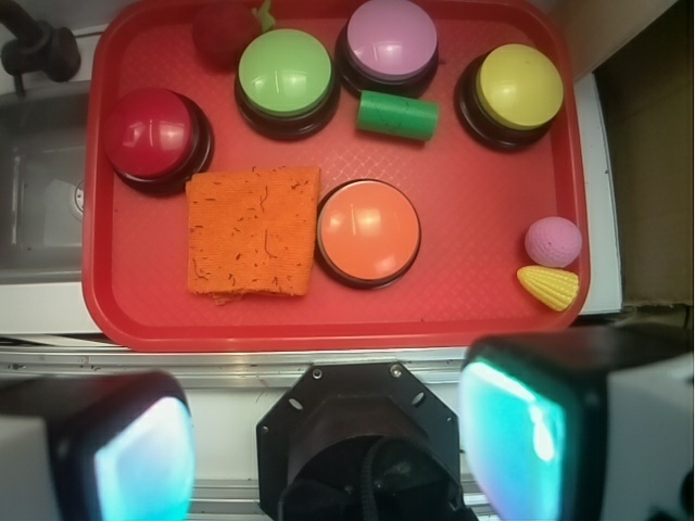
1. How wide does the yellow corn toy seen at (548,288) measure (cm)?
2.8 cm
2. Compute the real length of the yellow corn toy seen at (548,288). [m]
0.045 m
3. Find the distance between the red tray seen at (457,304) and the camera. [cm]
29.3 cm
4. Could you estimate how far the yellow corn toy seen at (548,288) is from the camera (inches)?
10.7 in
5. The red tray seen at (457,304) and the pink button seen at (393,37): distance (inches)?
8.5 in
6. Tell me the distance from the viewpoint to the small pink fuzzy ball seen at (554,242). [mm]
265 mm
